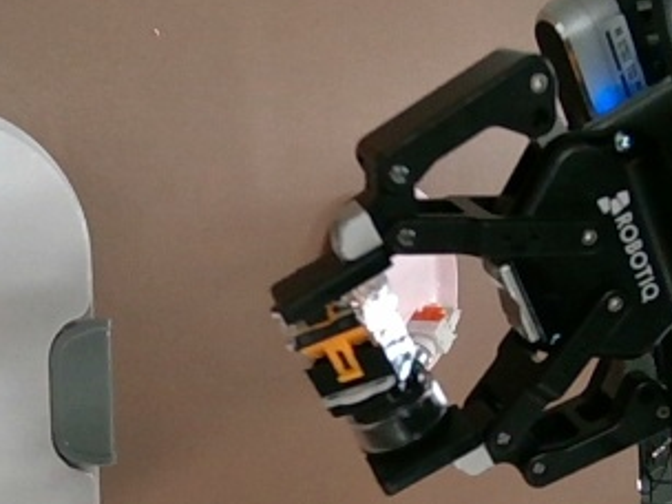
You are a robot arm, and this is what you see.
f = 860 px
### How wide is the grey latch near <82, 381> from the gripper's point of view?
2.5 centimeters

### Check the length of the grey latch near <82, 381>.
6.1 centimeters

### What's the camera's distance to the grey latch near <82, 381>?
36.4 centimeters

